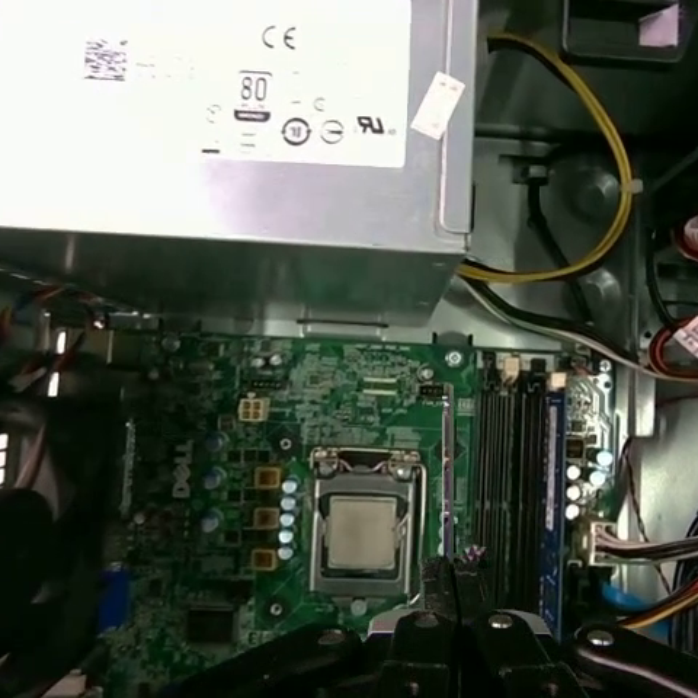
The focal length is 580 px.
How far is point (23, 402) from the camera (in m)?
0.184
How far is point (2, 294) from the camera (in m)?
0.190
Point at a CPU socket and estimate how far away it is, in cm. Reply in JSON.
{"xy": [368, 508], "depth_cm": 26.2}
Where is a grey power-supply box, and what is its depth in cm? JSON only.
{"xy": [220, 159], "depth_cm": 13.1}
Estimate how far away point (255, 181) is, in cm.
13.1
